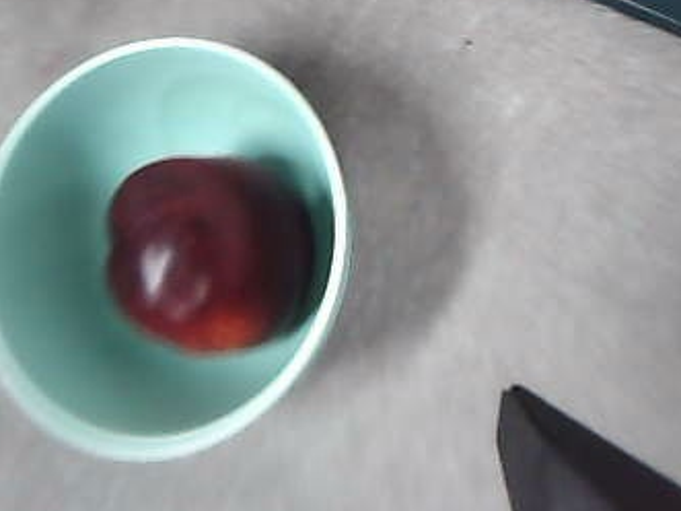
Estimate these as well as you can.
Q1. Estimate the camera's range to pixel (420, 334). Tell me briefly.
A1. It's 29.3 cm away.

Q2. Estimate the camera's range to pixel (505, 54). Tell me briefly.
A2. It's 29.7 cm away.

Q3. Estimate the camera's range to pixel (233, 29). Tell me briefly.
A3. It's 32.5 cm away.

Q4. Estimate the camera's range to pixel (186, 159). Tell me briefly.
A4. It's 26.9 cm away.

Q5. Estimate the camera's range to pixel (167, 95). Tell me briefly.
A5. It's 29.8 cm away.

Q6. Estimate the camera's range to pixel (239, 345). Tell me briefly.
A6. It's 27.1 cm away.

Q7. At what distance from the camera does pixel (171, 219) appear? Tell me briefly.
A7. It's roughly 25.7 cm from the lens.

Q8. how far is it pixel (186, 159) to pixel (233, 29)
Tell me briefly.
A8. Straight line: 7.7 cm.

